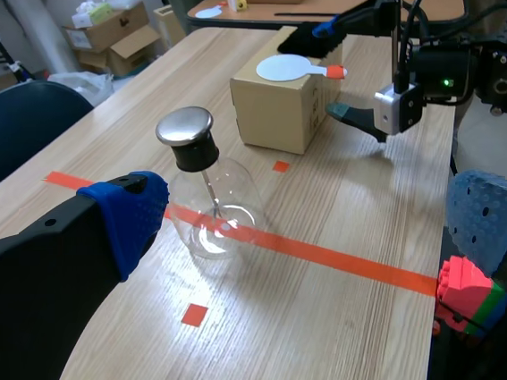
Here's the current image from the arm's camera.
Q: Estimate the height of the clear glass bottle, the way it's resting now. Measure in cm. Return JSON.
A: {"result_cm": 15}
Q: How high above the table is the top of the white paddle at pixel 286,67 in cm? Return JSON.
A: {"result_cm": 11}
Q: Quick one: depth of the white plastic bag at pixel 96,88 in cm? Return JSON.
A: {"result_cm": 203}
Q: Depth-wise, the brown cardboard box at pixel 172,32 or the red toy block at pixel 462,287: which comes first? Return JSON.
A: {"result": "red toy block"}
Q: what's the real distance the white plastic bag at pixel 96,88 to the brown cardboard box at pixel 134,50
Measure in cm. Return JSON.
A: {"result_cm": 34}
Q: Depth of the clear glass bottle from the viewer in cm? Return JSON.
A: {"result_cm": 34}
